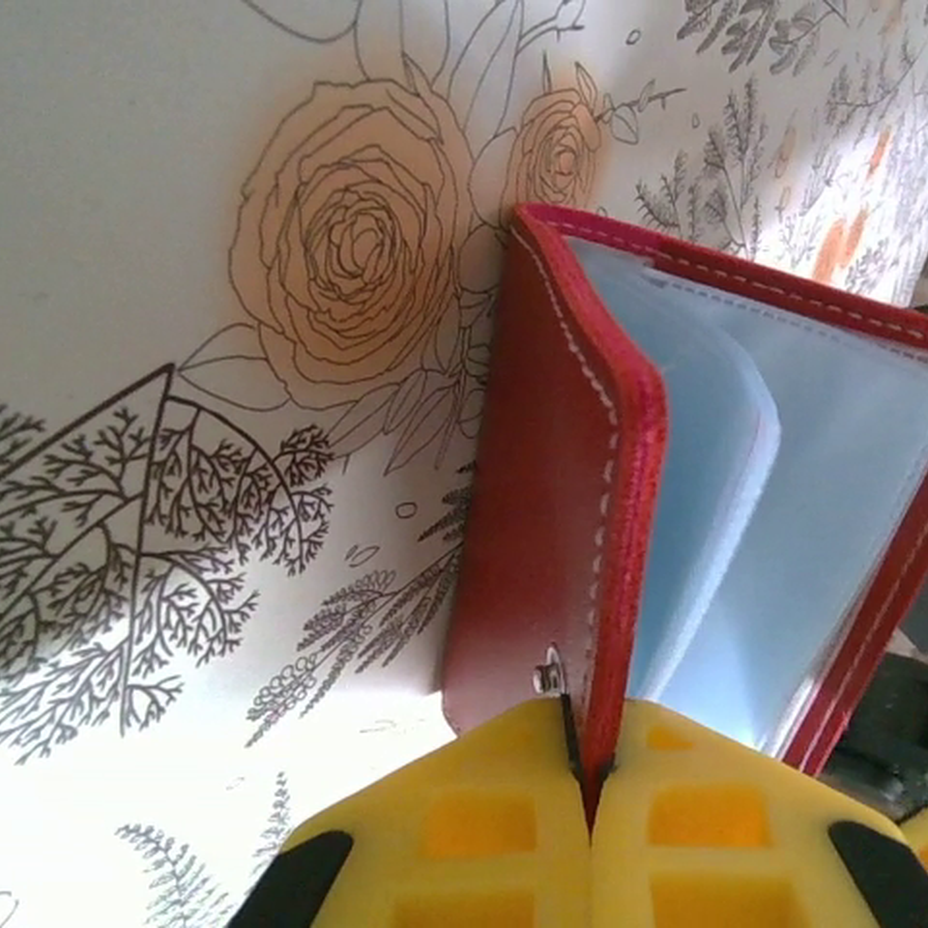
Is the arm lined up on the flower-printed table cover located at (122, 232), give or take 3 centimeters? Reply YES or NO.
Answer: NO
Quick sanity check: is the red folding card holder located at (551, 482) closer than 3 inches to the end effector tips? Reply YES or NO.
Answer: YES
